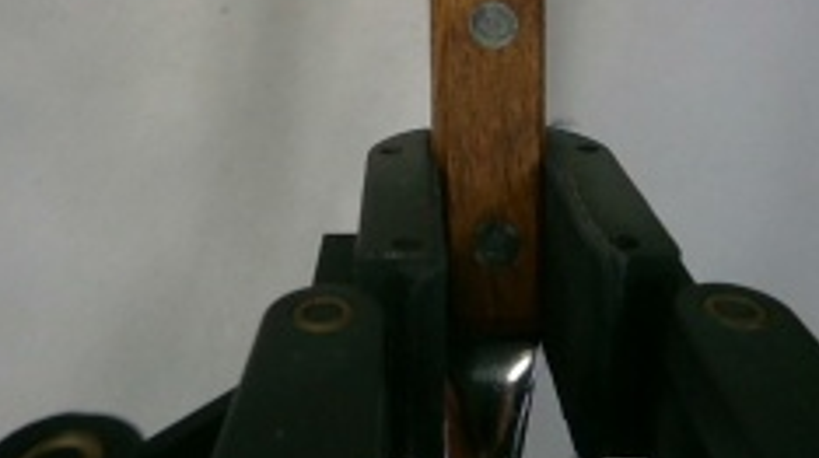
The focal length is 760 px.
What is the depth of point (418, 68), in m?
0.159
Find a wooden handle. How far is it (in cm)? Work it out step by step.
Pixel: (498, 194)
Edge pixels: (431, 28), (540, 27)
Apparent size = sqrt((540 - 431)**2 + (28 - 27)**2) = 109 px
Real size ~ 1.2 cm
Depth = focal length * real size / apparent size = 760 * 1.2 / 109 = 8.4 cm
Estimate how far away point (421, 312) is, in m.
0.073
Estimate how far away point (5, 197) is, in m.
0.151
